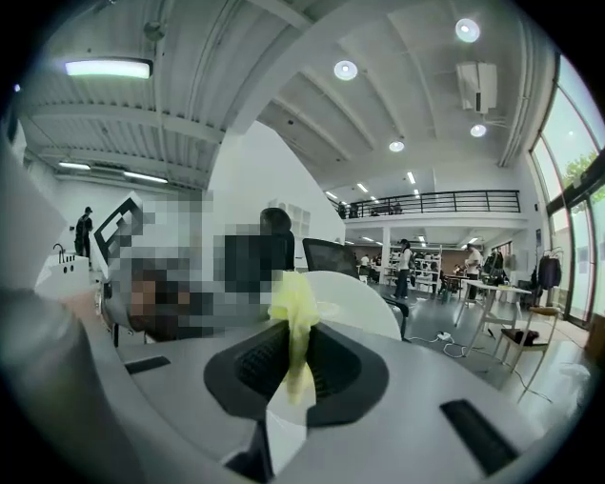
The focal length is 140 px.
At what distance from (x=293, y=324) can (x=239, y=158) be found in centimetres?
225.8

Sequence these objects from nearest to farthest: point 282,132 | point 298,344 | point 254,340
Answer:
point 254,340
point 298,344
point 282,132

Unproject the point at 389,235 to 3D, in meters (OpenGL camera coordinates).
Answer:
(3.360, 0.259, -5.091)

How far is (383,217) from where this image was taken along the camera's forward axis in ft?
16.877

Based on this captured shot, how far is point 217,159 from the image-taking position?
54.36 inches

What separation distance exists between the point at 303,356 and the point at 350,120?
6.355m

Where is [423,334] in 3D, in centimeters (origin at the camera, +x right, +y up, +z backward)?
(158.3, -119.5, -132.7)

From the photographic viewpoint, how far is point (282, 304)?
0.096 m

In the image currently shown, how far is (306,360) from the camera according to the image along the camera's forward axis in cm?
9.1

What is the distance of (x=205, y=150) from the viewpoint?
7.097 feet

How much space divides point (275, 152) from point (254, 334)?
3.188 metres

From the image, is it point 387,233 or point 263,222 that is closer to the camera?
point 263,222

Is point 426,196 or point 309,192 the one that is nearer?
point 309,192

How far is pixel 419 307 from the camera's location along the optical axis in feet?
7.934

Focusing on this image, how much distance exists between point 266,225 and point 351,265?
0.657 meters

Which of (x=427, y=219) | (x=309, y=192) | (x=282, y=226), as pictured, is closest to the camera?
(x=282, y=226)

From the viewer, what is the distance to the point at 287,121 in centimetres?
446.7

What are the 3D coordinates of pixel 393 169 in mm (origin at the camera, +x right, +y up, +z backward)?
(3725, 3036, -5035)

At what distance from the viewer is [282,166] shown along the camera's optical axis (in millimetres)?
2775

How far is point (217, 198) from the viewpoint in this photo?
4.933 ft

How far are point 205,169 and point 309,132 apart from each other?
4.239m

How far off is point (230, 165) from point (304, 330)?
199.3 centimetres
